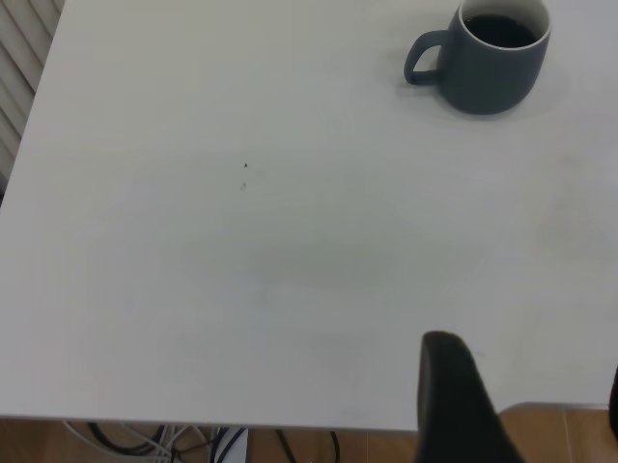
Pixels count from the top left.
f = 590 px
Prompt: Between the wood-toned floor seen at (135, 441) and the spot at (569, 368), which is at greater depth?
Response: the wood-toned floor seen at (135, 441)

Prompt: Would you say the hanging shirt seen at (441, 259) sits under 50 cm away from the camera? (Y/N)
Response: hanging shirt not visible

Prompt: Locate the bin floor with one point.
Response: not found

